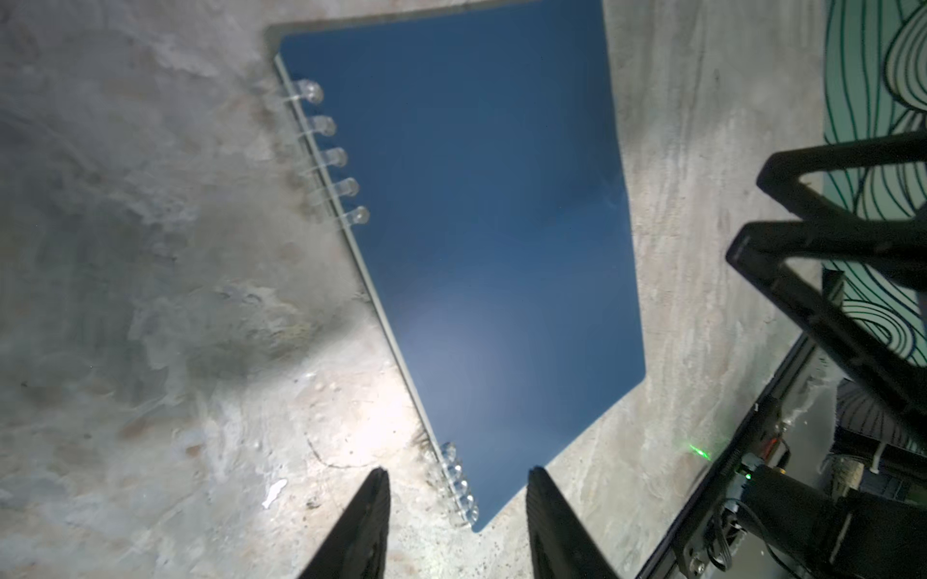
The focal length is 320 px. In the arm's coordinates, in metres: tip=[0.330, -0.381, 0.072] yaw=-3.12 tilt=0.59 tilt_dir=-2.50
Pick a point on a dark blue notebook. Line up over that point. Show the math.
Dark blue notebook: at (468, 103)
Where the gripper would land: (394, 394)
Error right in the picture ~ 0.036 m
Error up in the picture ~ 0.121 m
Picture right, in the arm's axes = (cos(yaw), sin(yaw)) = (cos(-3.12), sin(-3.12)) = (-1.000, -0.022)
Picture up, in the arm's axes = (-sin(yaw), cos(yaw)) = (0.022, -1.000)
Move = error right * picture right + error up * picture up = 0.036 * (-1.000, -0.022) + 0.121 * (0.022, -1.000) = (-0.033, -0.122) m
Target = tip + move = (0.330, -0.381) + (-0.033, -0.122) = (0.297, -0.503) m
Distance to move = sqrt((-0.033)**2 + (-0.122)**2) = 0.126 m
Lined up to begin with (within 0.02 m)? 0.126 >= 0.02, so no
